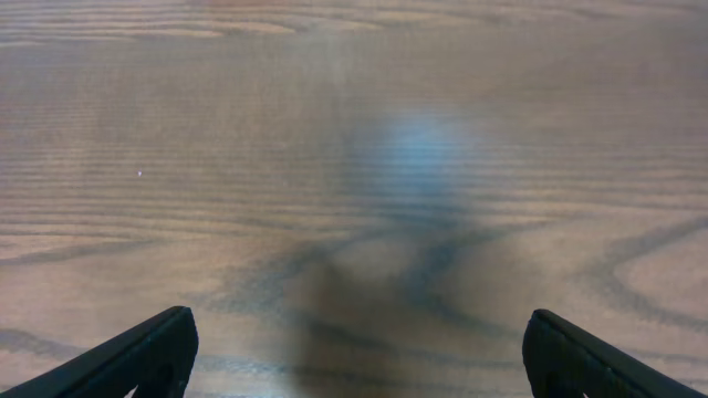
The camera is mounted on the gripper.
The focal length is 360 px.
How far is the spot at (293, 155) from me, looking through this camera?
Roughly 24.8 cm from the viewpoint.
How far back from the lens is the spot at (218, 119)?
About 26.3 cm.
Measure the spot at (218, 119) to the spot at (583, 25), straight line.
They're about 30.5 cm apart.
